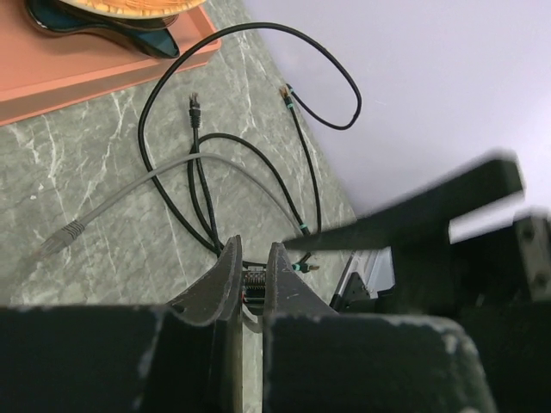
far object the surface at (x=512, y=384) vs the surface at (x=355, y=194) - The surface at (x=355, y=194)
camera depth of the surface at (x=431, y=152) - 67.8 centimetres
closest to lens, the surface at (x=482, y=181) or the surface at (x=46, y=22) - The surface at (x=482, y=181)
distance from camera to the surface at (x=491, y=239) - 16.2 centimetres
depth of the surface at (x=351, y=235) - 17.9 centimetres
